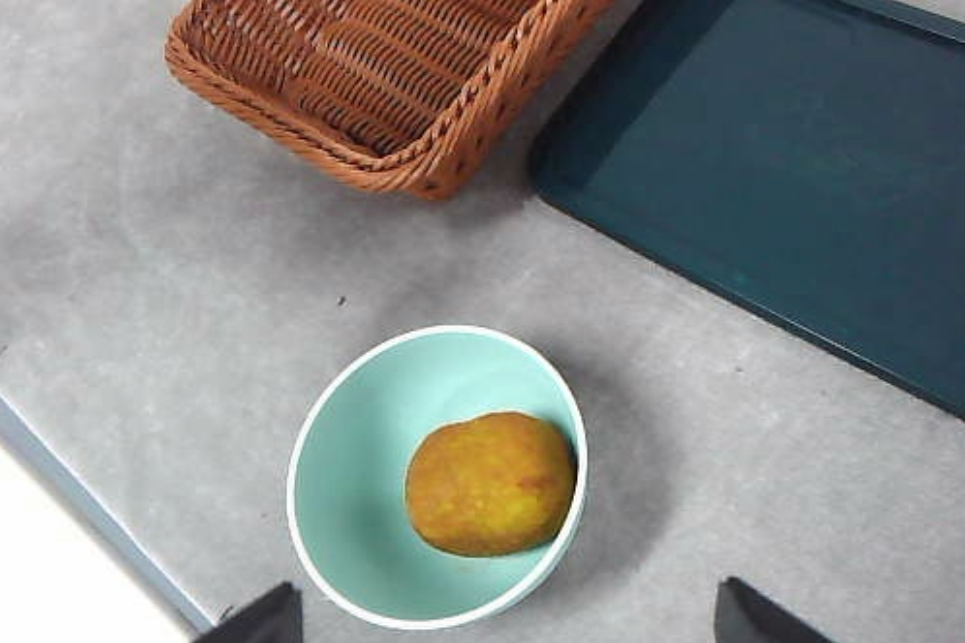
<question>How far past the fingertips, in the pointing direction, is the plate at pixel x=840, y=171? Tell me briefly.</question>
<answer>Close to 29 centimetres.</answer>
<question>what sideways move puts the gripper in line with the teal bowl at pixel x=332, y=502? Tell me briefly.</question>
<answer>Around 7 centimetres left.</answer>
<question>Give the straight-line distance between the orange-brown fruit and the tool tip. Tell me briefly.</question>
<answer>20 centimetres from the fingertips.</answer>
<question>From the fingertips, how would one move along the gripper's axes to arrive at the brown wicker basket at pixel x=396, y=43? Tell me briefly.</question>
<answer>It needs 6 centimetres left, 8 centimetres up and 42 centimetres forward.</answer>
